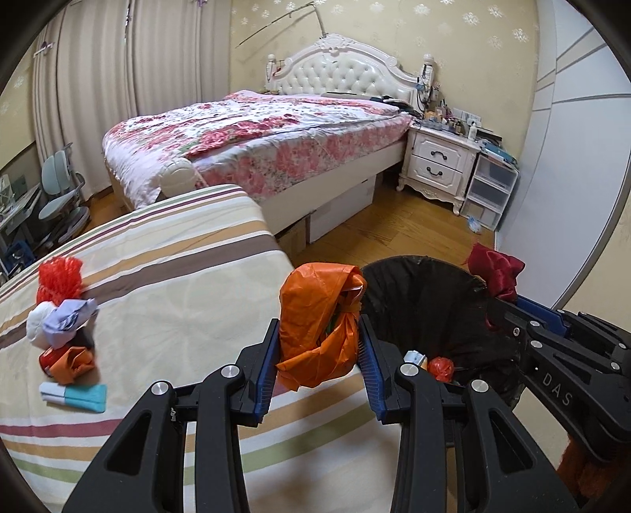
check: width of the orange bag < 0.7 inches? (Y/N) N
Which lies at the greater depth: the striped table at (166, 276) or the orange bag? The striped table
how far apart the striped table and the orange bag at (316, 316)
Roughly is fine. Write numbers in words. Seven inches
